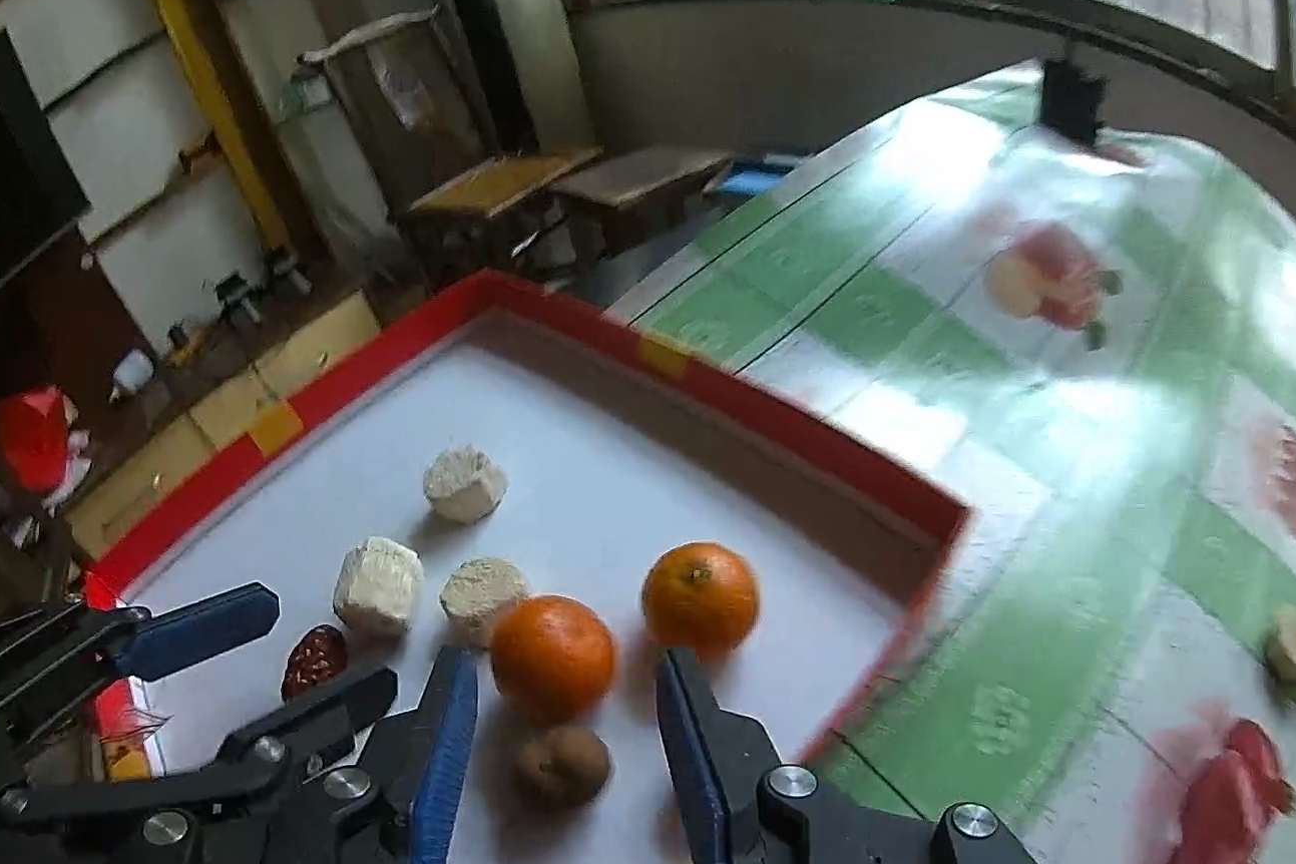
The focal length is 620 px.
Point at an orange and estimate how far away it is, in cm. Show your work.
Position in the image: (553, 655)
Opposite edges: (507, 613), (595, 701)
Size in the image = √((595 − 507)² + (701 − 613)²) = 124 px
True size ≈ 3.3 cm
Distance = focal length × true size ÷ size in the image = 620 × 3.3 ÷ 124 = 16.5 cm
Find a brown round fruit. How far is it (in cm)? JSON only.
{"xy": [564, 763], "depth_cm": 14.3}
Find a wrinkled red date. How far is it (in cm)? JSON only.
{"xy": [320, 655], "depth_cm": 18.8}
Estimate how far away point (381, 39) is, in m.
1.210
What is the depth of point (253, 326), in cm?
157.5
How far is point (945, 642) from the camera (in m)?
0.163
